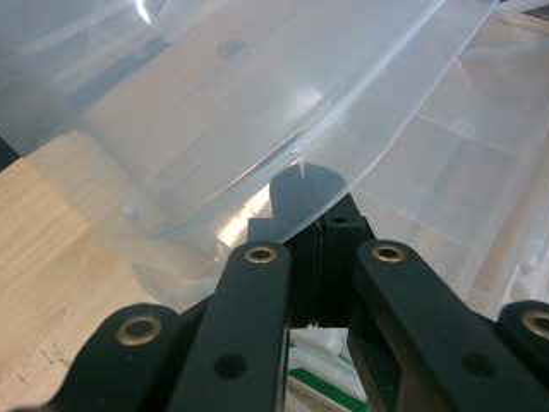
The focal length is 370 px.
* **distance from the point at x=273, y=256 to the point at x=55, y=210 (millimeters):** 359
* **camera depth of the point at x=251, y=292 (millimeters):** 68
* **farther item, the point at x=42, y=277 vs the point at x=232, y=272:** point at x=42, y=277
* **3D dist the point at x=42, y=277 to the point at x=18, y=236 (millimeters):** 59
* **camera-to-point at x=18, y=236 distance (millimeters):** 352
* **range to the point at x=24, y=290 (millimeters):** 318
